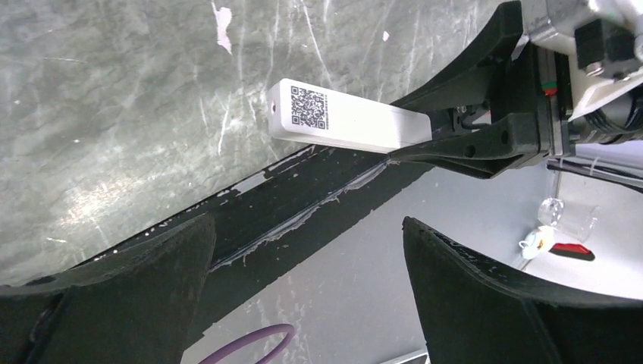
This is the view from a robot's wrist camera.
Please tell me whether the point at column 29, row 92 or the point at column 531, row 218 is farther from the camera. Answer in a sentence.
That's the point at column 531, row 218.

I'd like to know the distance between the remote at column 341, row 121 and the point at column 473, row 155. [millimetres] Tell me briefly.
About 88 mm.

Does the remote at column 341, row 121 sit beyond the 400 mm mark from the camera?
no

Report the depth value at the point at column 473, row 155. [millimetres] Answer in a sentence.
The camera is 205 mm from the point at column 473, row 155.

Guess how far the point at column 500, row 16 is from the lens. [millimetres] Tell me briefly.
Estimated at 177 mm.

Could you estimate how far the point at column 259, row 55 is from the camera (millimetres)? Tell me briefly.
Around 274 mm.

